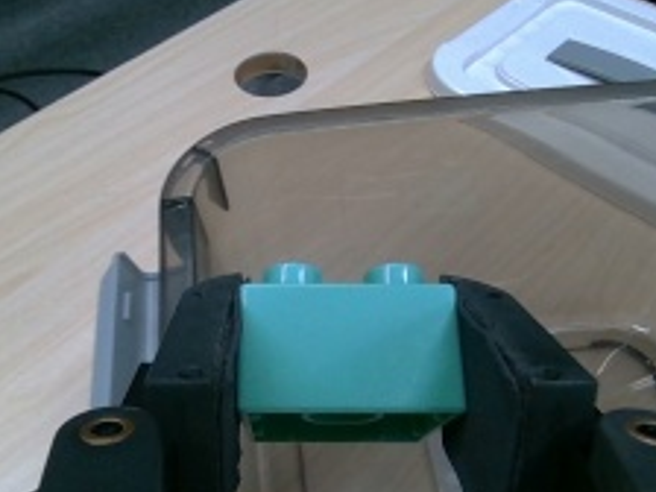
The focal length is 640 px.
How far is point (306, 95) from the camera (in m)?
0.420
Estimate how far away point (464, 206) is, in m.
0.246
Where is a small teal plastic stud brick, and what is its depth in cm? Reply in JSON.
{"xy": [349, 347], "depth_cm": 9.7}
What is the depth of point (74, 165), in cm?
39.0
